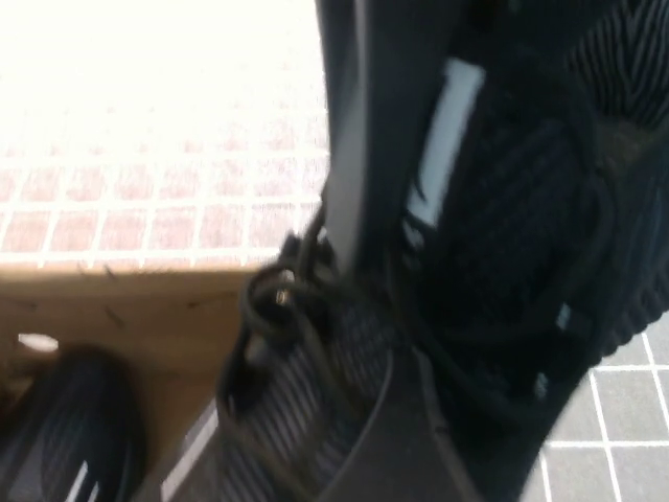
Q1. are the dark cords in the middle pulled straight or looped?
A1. looped and tangled

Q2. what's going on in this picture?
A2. a blurry close-up of black ribbed material with dark cords looped over it, in front of a brown edge and surfaces marked with pale grid lines.

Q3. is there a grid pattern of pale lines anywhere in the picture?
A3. yes, there are pale grid lines on the surfaces in the background.

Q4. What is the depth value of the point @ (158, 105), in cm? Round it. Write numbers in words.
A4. fifty-eight centimetres

